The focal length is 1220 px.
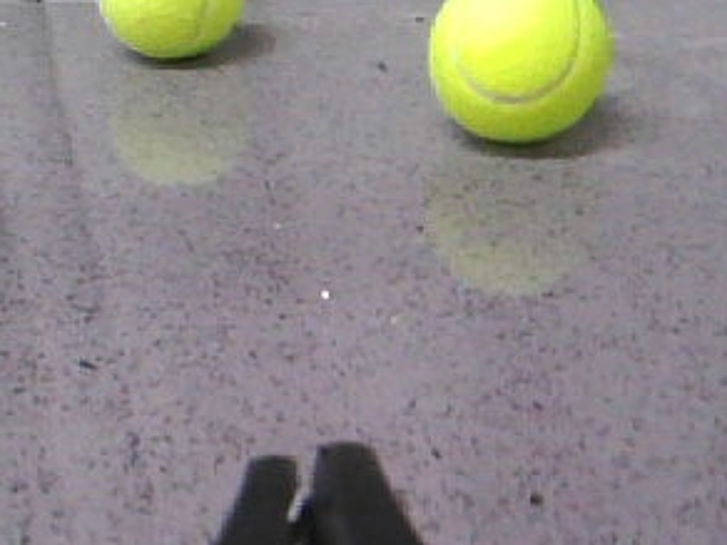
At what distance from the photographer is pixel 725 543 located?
271mm

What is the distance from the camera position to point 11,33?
1.961ft

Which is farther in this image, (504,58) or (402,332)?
(504,58)

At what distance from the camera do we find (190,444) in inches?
11.79

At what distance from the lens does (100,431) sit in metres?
0.304

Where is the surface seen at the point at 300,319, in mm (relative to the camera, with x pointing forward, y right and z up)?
(352, -18, -14)

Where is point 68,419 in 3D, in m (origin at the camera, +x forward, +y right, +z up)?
(0.309, -0.074, -0.037)

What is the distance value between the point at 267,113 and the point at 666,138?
6.22 inches

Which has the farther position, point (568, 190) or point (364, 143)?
point (364, 143)

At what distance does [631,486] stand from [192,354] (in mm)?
121

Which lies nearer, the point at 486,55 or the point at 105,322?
the point at 105,322

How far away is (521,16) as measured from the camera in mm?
437

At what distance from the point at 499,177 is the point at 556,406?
143 mm

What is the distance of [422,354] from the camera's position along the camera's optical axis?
337 millimetres

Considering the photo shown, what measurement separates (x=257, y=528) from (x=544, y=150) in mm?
382

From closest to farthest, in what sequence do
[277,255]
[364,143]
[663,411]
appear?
1. [663,411]
2. [277,255]
3. [364,143]

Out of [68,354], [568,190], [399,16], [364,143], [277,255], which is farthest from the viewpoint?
[399,16]

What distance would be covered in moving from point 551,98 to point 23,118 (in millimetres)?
213

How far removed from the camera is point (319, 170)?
1.471ft

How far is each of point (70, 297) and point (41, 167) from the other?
102 millimetres

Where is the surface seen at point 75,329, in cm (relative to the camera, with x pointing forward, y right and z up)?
(34.8, -8.2, -1.6)

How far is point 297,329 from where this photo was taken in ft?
1.138

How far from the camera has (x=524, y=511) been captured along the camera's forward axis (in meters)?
0.279
